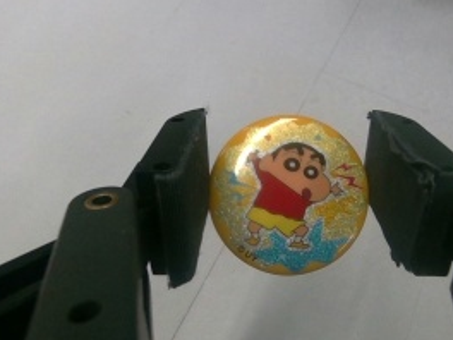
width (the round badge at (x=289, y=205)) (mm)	38
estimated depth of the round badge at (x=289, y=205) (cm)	9
